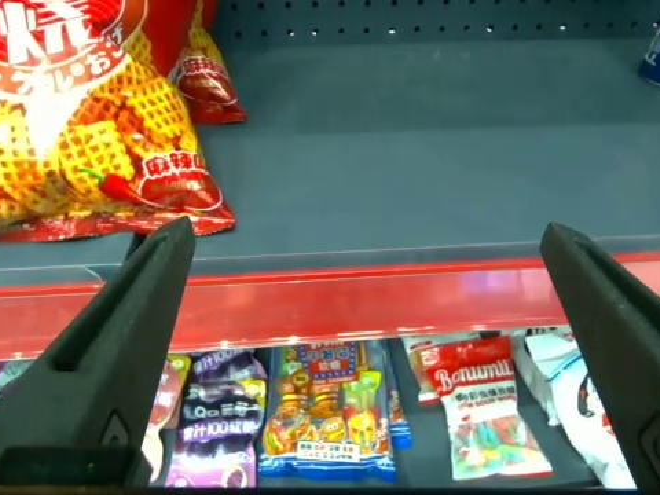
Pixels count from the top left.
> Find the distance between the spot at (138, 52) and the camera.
25.4 cm.
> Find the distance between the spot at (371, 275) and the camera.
23.3 cm.
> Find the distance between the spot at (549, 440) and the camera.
52.4 cm.
